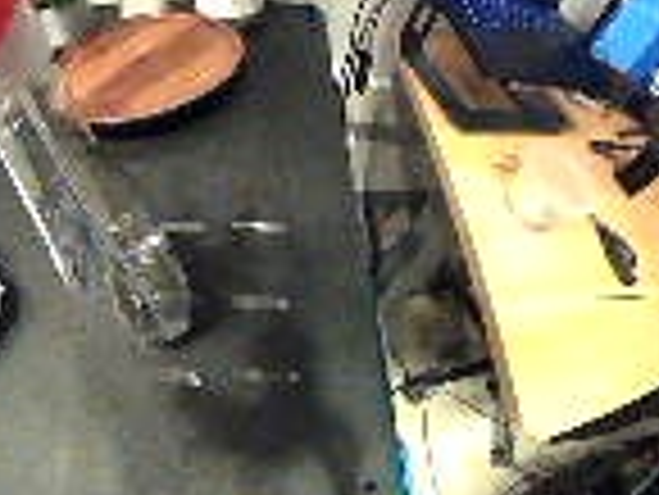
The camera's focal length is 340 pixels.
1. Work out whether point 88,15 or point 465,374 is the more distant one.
point 465,374
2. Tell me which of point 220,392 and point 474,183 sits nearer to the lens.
point 220,392
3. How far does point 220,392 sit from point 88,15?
0.595 m
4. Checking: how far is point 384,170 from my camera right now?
1.118 m
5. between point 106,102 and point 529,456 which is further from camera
point 529,456
